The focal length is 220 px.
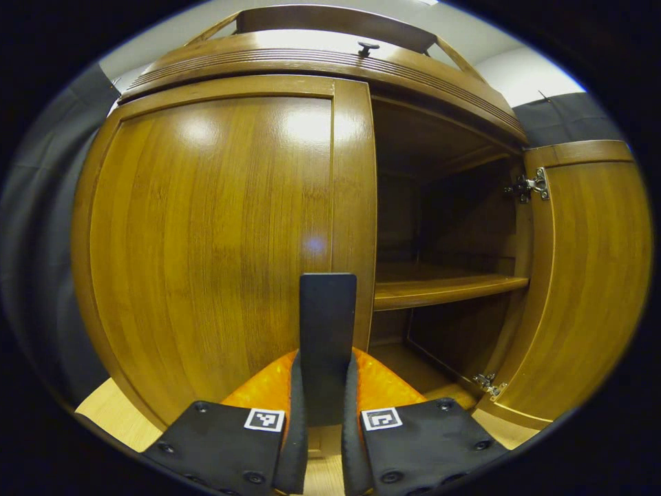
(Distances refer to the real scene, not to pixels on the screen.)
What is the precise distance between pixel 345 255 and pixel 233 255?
0.241 feet

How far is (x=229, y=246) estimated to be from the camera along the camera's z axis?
5.18 inches

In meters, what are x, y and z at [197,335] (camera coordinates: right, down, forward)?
(-0.097, 0.073, 0.127)

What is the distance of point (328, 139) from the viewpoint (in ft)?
0.47

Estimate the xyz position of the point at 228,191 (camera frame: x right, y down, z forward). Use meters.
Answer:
(-0.067, -0.043, 0.130)

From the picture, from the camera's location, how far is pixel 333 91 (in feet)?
0.46

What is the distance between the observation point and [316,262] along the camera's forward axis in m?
0.14

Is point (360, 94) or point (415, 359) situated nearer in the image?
point (360, 94)

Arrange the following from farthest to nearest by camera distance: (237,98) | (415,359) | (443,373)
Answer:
(415,359) → (443,373) → (237,98)

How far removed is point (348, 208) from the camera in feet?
0.47

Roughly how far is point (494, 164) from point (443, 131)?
0.497 feet

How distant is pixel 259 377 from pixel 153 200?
151mm

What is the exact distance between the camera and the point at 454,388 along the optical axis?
0.972ft

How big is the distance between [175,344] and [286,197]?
15.2cm

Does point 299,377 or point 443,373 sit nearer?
point 299,377

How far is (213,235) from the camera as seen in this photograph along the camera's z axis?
0.13 metres

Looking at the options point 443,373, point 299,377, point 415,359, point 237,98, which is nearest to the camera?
point 299,377

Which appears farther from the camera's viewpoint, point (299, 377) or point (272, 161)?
point (272, 161)

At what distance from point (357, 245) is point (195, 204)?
114 millimetres

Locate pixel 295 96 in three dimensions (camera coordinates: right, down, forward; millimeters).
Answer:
(-27, -139, 137)

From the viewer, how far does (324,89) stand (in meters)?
0.14

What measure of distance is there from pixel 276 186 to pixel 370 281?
0.10 meters

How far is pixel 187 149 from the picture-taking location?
0.396 ft
